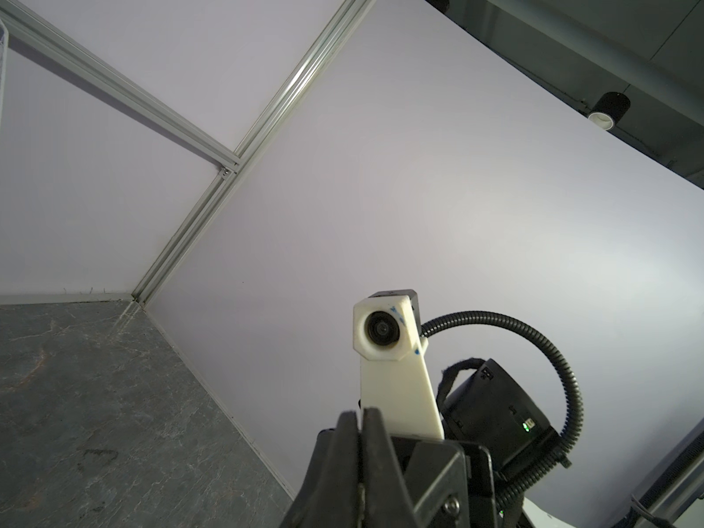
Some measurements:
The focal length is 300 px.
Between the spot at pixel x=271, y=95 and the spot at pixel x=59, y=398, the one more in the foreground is the spot at pixel x=59, y=398.
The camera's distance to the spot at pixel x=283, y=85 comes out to 69 cm.
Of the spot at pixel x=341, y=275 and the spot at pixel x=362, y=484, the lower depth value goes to the spot at pixel x=362, y=484.
